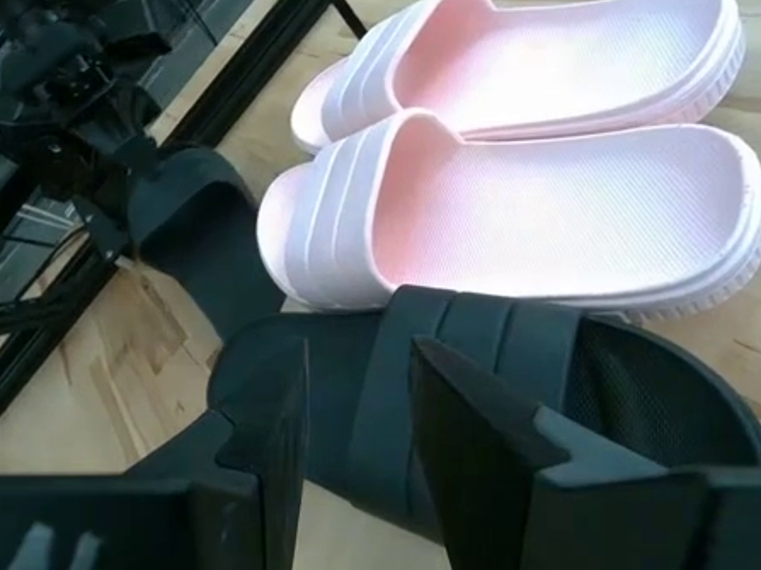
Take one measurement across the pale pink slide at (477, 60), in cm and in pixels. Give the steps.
True size: about 24.8 cm
Edges: (325, 70), (743, 44)
Size in the image = sqrt((743 - 325)^2 + (70 - 44)^2) = 419 px
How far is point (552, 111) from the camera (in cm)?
25.2
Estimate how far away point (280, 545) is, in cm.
7.1
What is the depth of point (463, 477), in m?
0.078
